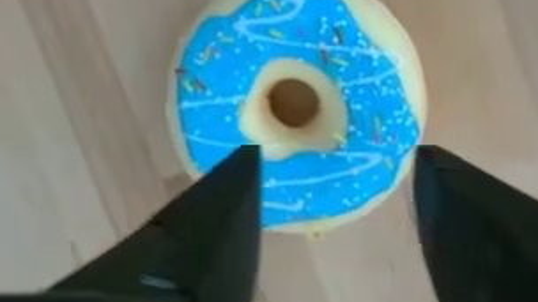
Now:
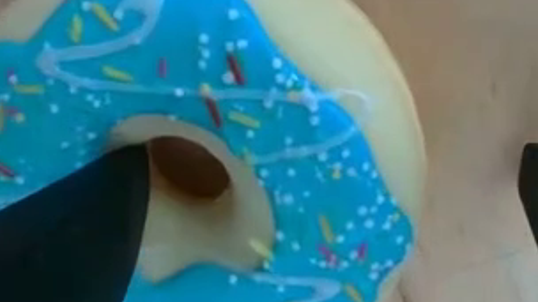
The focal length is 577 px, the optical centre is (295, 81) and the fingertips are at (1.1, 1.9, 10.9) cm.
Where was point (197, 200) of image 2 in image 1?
[297, 123]
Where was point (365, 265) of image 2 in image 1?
[395, 145]
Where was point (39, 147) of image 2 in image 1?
[223, 73]
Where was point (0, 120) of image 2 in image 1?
[207, 56]
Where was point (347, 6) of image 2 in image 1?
[392, 16]
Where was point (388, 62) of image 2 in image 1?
[409, 48]
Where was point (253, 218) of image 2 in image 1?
[336, 122]
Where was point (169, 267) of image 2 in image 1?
[284, 155]
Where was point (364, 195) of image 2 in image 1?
[397, 104]
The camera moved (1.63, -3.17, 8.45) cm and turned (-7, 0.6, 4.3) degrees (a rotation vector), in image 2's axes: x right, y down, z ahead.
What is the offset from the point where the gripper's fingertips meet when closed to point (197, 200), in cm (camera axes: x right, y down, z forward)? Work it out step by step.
In image 1: (297, 123)
Lens distortion: small
With the camera's turn undone = (297, 123) rotated by (7, -0.6, -4.3) degrees = (291, 52)
Shift in y = 52 − 200 = -148 px
Pixels from centre = 52 − 81 = -29 px
Depth = (focal length × move down − pixels from centre × move ahead) ÷ shift = (577 × (-3.17) − (-29) × 8.45) ÷ (-148) = (-1829.09 − (-245.05)) ÷ (-148) = -1584.04 ÷ (-148) = 10.7 cm
Right of the camera = (x − centre x) × depth ÷ focal length = (197 − 295) × 10.7 ÷ 577 = -1.8 cm
Down from the camera = (y − centre y) × depth ÷ focal length = (200 − 81) × 10.7 ÷ 577 = 2.2 cm
From the fingertips = (right, down, depth) − fingertips = (-1.8, 2.2, 10.7) − (1.1, 1.9, 10.9) = (-2.9, 0.3, -0.2) cm
Between the fingers? maybe
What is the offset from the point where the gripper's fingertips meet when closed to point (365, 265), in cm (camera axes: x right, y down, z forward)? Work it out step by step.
In image 1: (395, 145)
Lens distortion: small
With the camera's turn undone = (395, 145) rotated by (7, -0.6, -4.3) degrees = (390, 67)
Shift in y = 67 − 265 = -198 px
Pixels from centre = 67 − 81 = -14 px
Depth = (focal length × move down − pixels from centre × move ahead) ÷ shift = (577 × (-3.17) − (-14) × 8.45) ÷ (-198) = (-1829.09 − (-118.3)) ÷ (-198) = -1710.79 ÷ (-198) = 8.6 cm
Right of the camera = (x − centre x) × depth ÷ focal length = (365 − 295) × 8.6 ÷ 577 = 1.0 cm
Down from the camera = (y − centre y) × depth ÷ focal length = (265 − 81) × 8.6 ÷ 577 = 2.7 cm
From the fingertips = (right, down, depth) − fingertips = (1.0, 2.7, 8.6) − (1.1, 1.9, 10.9) = (-0.1, 0.8, -2.3) cm
Between the fingers? yes
